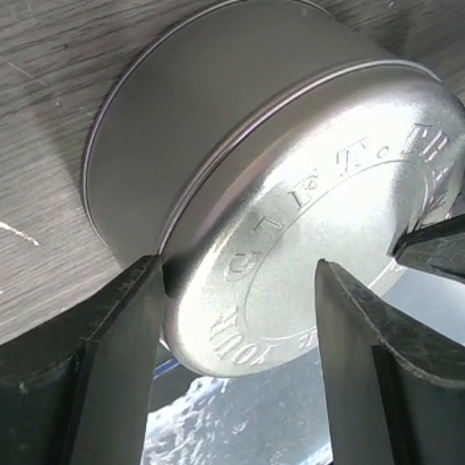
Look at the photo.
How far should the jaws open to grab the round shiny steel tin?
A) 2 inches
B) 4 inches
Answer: B
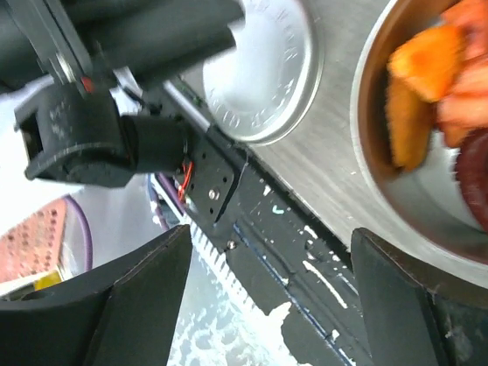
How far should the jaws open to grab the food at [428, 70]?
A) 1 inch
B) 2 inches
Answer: A
